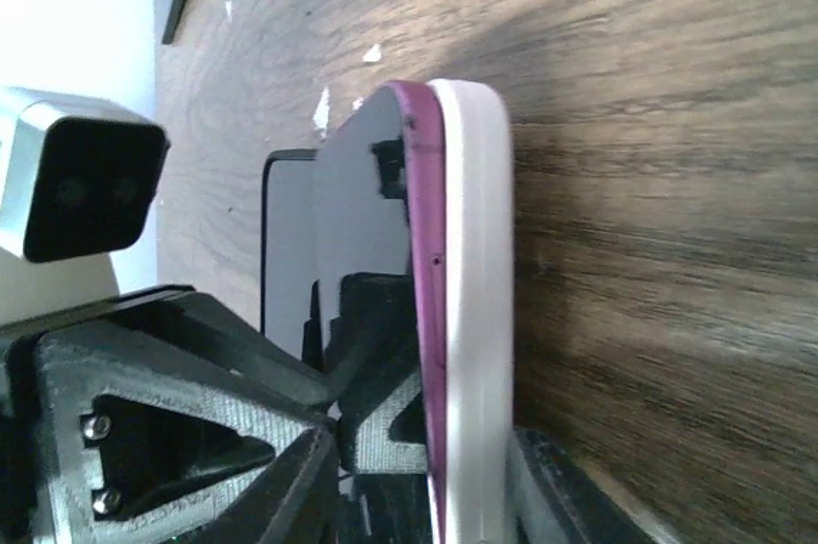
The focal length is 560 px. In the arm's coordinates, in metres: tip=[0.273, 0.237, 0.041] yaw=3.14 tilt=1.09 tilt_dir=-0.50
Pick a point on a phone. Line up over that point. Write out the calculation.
Phone: at (290, 298)
Spot straight below the gripper: (437, 460)
Error right in the image ≈ -0.123 m
Error up in the image ≈ 0.021 m
Image right, in the arm's axes = (cos(yaw), sin(yaw)) = (cos(3.14), sin(3.14)) = (-1.000, 0.002)
Image up, in the arm's axes = (-sin(yaw), cos(yaw)) = (-0.002, -1.000)
Move = error right × image right + error up × image up = -0.123 × (-1.000, 0.002) + 0.021 × (-0.002, -1.000) = (0.123, -0.021) m
Goal = tip + move = (0.273, 0.237) + (0.123, -0.021) = (0.396, 0.216) m
Distance to move = √(0.123² + (-0.021)²) = 0.125 m
Lined up before moving (within 0.02 m)? 0.125 ≥ 0.02, so no
